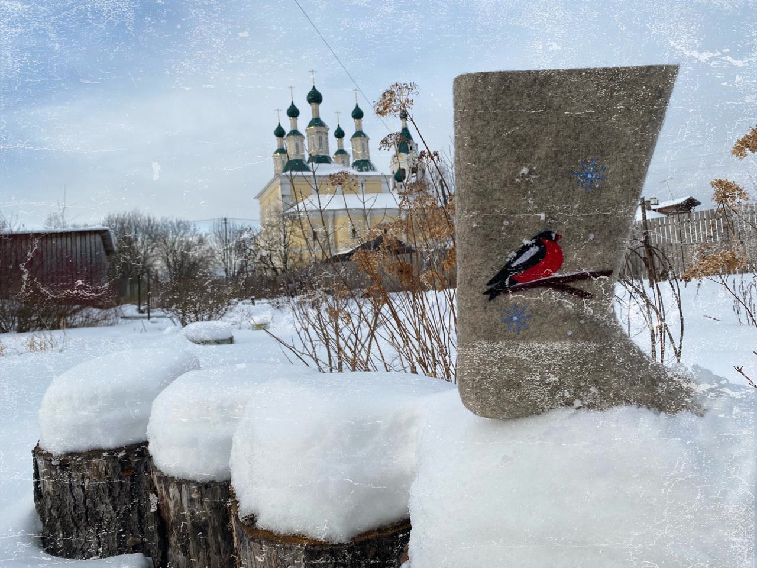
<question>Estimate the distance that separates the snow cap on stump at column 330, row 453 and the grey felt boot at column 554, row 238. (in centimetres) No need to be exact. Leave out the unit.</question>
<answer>33</answer>
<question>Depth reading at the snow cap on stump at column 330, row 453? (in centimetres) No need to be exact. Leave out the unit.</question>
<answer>87</answer>
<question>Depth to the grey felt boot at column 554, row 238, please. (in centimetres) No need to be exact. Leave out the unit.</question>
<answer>79</answer>
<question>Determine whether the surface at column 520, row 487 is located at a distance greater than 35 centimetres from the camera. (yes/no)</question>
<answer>Yes.</answer>
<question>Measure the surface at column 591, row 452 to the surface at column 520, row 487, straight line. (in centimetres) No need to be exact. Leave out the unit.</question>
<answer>8</answer>
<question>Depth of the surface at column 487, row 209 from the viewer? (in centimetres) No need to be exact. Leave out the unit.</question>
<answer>79</answer>
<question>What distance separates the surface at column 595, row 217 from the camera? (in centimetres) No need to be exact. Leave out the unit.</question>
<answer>79</answer>
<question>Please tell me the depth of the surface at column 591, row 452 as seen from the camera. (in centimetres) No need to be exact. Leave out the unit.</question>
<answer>76</answer>
